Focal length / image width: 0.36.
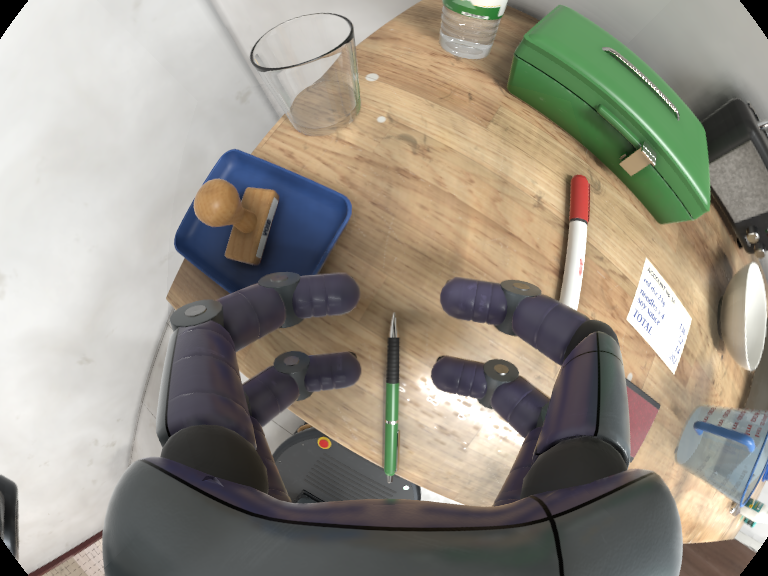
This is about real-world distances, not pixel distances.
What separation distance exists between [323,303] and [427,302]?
0.108m

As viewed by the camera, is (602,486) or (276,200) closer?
(602,486)

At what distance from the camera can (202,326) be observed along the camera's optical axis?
0.071 meters

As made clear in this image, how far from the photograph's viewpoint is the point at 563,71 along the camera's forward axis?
14.9 centimetres

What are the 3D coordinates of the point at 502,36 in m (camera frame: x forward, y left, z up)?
(0.231, -0.156, 0.331)

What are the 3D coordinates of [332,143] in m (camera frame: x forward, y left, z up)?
(0.222, 0.046, 0.130)

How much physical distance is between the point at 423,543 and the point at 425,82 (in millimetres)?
316

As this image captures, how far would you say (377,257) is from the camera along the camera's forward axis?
21.0 centimetres

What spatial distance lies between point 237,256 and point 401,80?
23.2cm

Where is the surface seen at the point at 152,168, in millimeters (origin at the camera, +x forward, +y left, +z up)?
(685, 841, 434)

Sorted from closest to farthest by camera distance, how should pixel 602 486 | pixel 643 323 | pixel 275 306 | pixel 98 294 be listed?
1. pixel 602 486
2. pixel 275 306
3. pixel 643 323
4. pixel 98 294

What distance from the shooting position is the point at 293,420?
1086 millimetres

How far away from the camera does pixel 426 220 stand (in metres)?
0.211

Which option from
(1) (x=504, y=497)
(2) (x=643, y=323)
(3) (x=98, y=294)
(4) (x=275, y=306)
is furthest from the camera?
(3) (x=98, y=294)

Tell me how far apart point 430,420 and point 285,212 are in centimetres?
20.5

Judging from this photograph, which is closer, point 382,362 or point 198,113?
point 382,362

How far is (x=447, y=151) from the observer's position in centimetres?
21.6

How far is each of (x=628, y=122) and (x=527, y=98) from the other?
0.107m

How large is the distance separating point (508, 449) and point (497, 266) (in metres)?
0.155

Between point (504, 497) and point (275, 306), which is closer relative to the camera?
point (504, 497)

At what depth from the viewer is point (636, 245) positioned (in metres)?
0.199

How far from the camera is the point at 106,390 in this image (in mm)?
828

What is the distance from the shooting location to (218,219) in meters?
0.147
